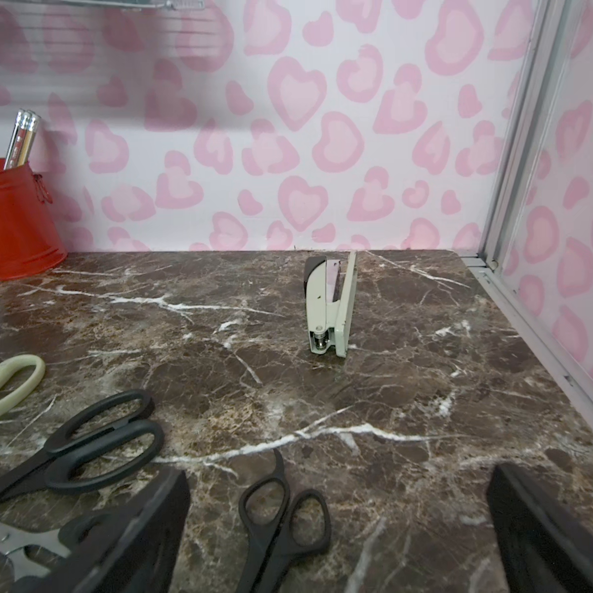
Is the grey stapler within a radius of 10 centimetres around the gripper fingertips?
no
